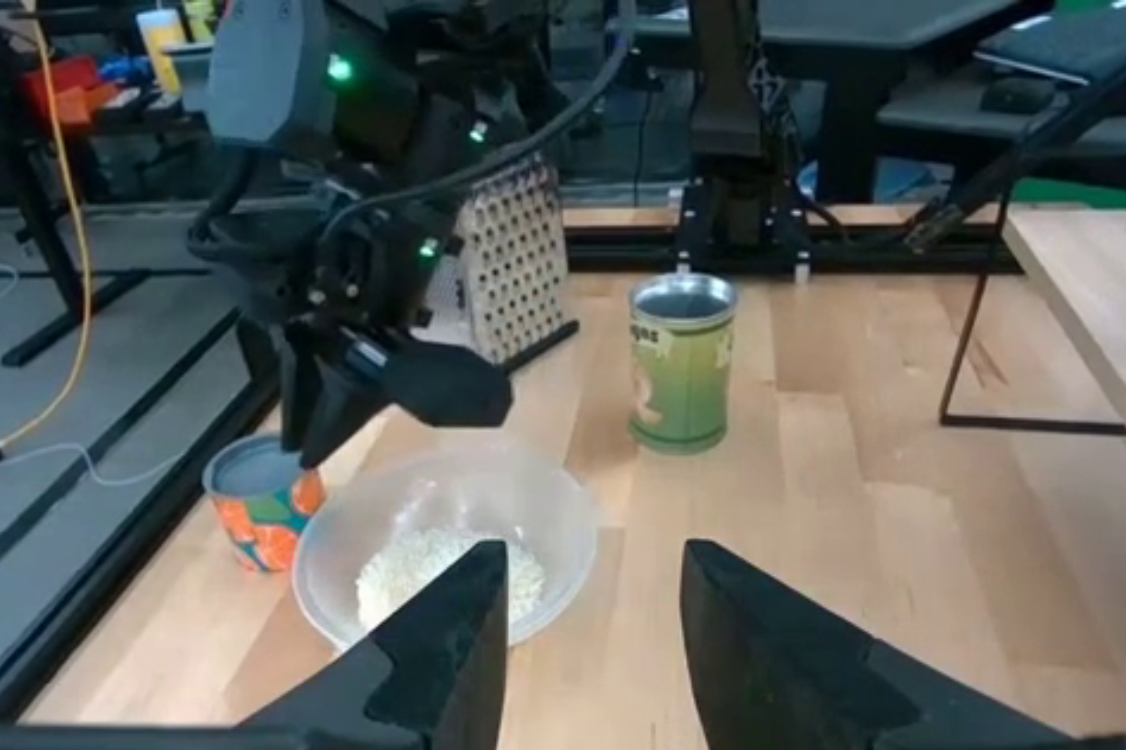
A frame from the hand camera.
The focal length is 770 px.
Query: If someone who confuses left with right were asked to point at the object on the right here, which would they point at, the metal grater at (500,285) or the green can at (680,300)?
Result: The metal grater.
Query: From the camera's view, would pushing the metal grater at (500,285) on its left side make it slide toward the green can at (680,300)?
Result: Yes.
